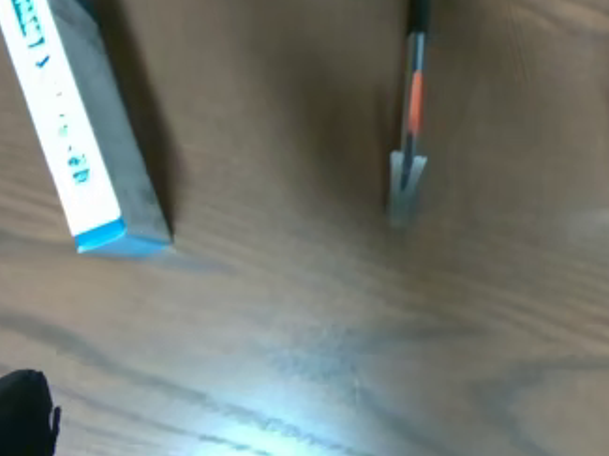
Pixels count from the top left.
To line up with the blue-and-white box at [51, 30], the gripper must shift left.
